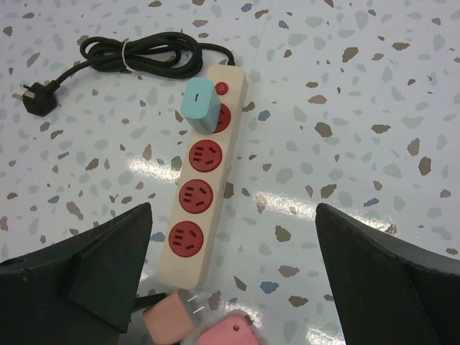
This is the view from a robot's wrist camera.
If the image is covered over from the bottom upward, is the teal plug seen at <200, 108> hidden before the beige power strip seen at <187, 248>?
No
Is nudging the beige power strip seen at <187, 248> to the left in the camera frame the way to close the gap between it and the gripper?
No
